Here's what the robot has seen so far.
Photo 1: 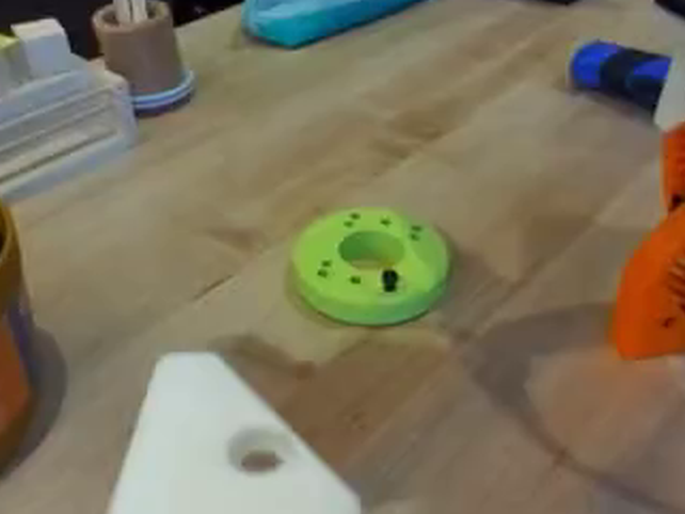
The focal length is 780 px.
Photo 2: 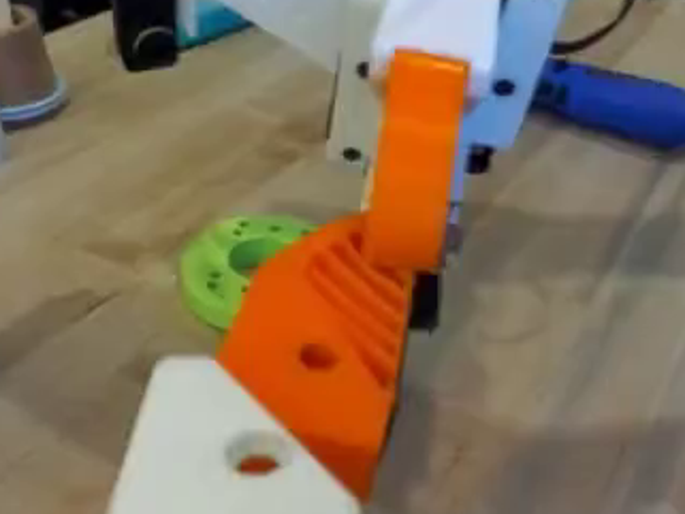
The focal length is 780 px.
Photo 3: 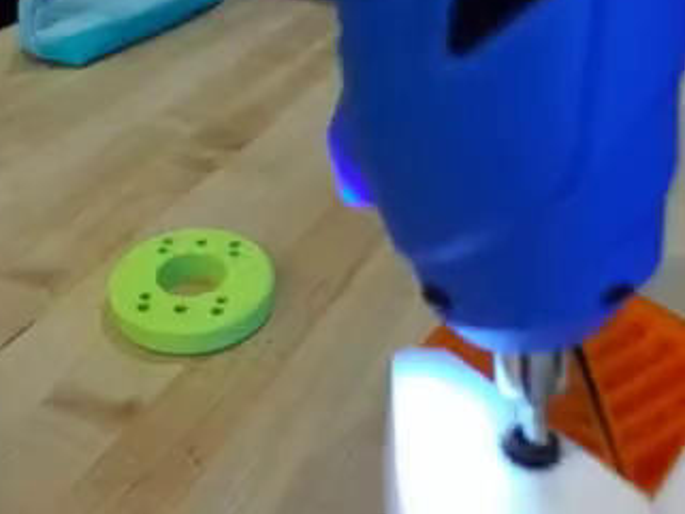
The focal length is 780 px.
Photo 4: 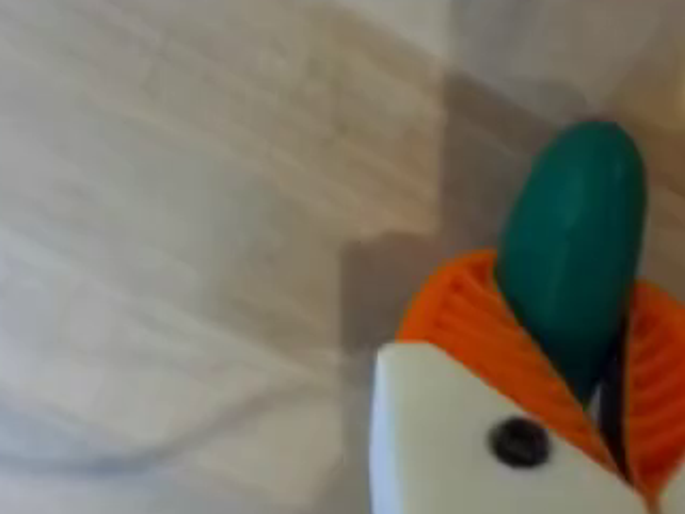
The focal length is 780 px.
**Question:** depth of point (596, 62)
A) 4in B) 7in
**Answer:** B)

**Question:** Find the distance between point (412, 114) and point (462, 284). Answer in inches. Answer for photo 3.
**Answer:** 1in

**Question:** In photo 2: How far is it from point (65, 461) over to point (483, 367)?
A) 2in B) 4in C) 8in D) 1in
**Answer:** C)

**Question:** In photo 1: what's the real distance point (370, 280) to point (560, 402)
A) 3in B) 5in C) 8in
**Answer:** B)

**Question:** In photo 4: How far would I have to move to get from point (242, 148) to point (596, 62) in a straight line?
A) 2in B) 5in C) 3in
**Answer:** C)

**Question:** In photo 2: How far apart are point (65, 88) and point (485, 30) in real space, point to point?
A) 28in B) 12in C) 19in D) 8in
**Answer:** C)

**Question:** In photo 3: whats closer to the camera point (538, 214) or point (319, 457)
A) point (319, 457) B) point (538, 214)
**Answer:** B)

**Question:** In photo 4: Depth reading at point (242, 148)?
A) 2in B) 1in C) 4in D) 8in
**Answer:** D)

